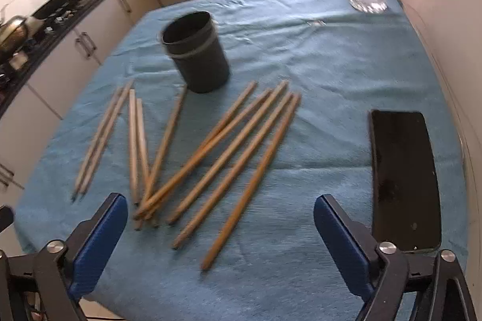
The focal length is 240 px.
Q1. Discarding the one that sits lower in the picture, which of the dark cup @ (196, 51) or the wooden chopsticks @ (229, 152) is kept?
A1. the dark cup

Q2. In pixel coordinates with the origin at the top-left and y increasing downward, which has the larger y value: the dark cup @ (196, 51) or the wooden chopsticks @ (229, 152)?
A2. the wooden chopsticks

